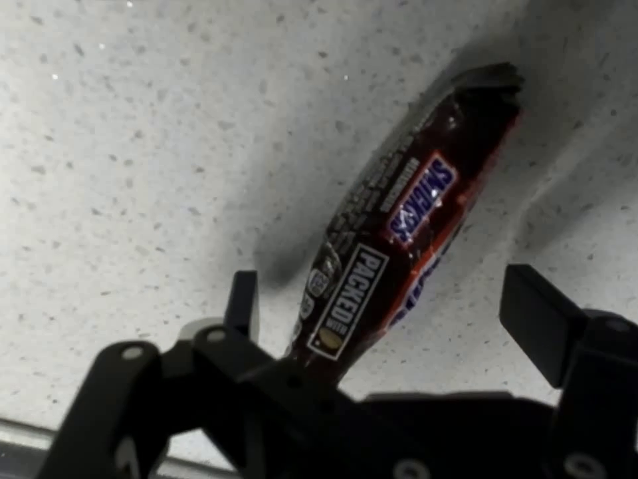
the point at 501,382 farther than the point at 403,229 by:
72 millimetres
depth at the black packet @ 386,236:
134 millimetres
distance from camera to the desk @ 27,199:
133 millimetres
